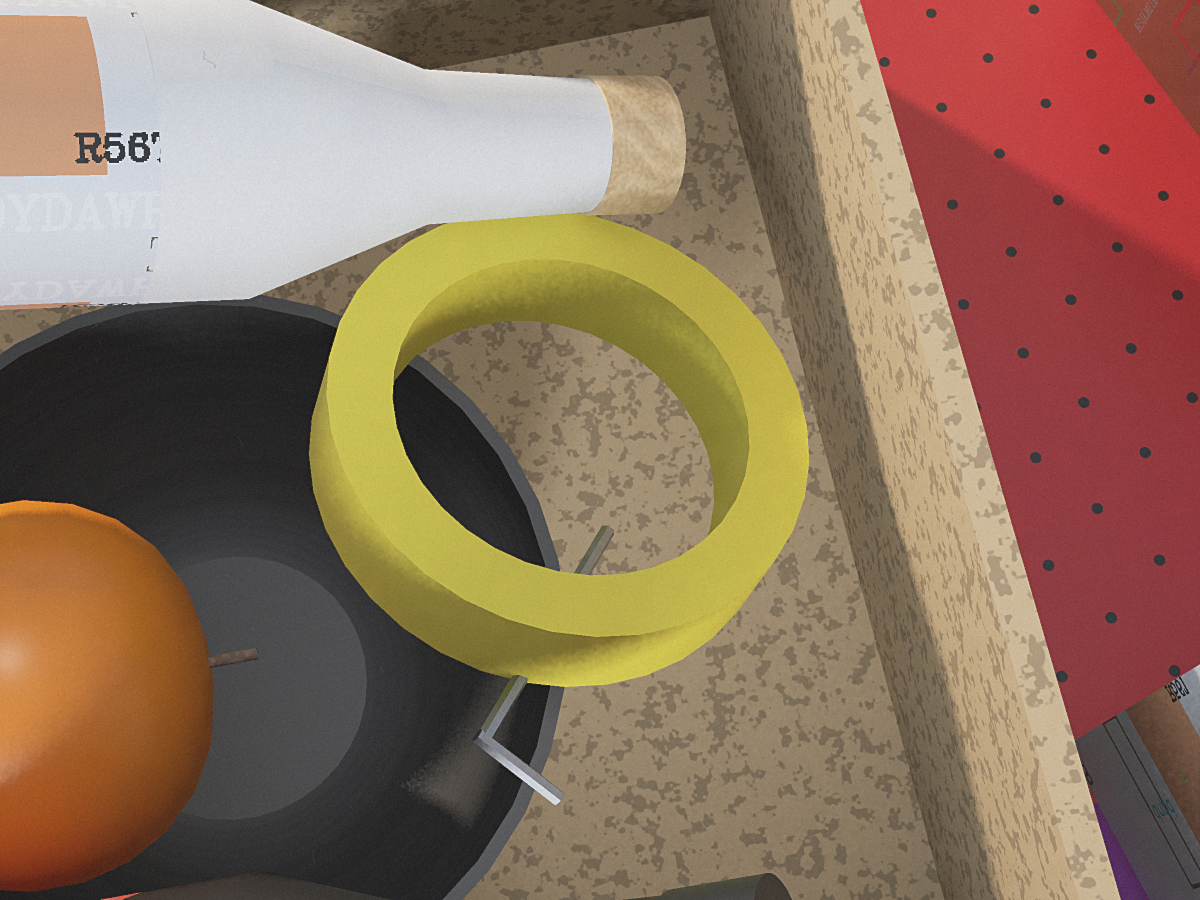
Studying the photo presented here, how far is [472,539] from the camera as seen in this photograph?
0.40 m

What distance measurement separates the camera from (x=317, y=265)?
15.95 inches

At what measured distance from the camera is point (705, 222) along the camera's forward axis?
0.52 meters

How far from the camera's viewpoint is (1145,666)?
1.602 ft

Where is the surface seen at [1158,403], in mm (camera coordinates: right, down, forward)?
(140, -12, 507)

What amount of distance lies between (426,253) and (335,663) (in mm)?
107

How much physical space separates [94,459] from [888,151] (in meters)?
0.20

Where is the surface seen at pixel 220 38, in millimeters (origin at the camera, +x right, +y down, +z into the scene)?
(-71, -77, 380)

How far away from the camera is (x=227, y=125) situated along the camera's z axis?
0.38 meters

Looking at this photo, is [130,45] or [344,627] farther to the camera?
[344,627]

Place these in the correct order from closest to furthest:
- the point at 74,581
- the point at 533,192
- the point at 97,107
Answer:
the point at 97,107 < the point at 74,581 < the point at 533,192

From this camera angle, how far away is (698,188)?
0.52 m

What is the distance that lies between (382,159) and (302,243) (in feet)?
0.07

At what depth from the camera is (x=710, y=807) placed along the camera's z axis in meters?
0.47

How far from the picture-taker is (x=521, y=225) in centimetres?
43.9

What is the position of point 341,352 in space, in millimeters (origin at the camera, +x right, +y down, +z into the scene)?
(-52, -20, 410)

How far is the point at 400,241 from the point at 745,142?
0.300 feet

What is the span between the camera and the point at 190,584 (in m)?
0.48

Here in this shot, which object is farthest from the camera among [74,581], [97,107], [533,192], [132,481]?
[132,481]

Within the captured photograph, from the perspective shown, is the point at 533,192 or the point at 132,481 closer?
the point at 533,192

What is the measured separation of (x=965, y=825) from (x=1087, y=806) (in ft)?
0.24

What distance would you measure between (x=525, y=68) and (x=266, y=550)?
144 mm

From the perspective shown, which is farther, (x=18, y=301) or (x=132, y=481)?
(x=132, y=481)
